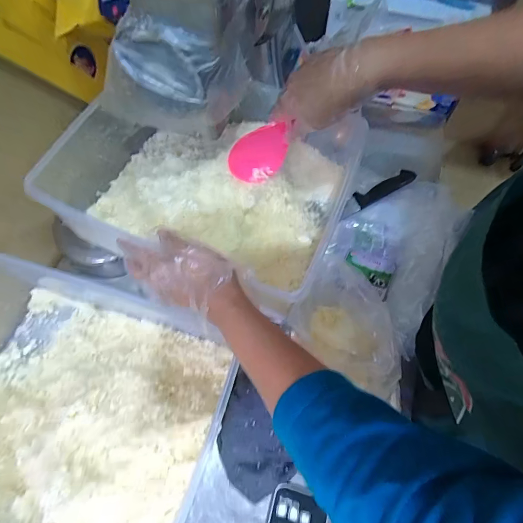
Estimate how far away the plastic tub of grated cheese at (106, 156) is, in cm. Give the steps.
Edge pixels: (24, 189), (350, 189)
Actual span ≈ 47.7 cm
Span in the image = 350 − 24 = 326 px
Focal length ≈ 340 px
Distance = focal length × actual span / span in the image = 340 × 47.7 / 326 = 49.7 cm
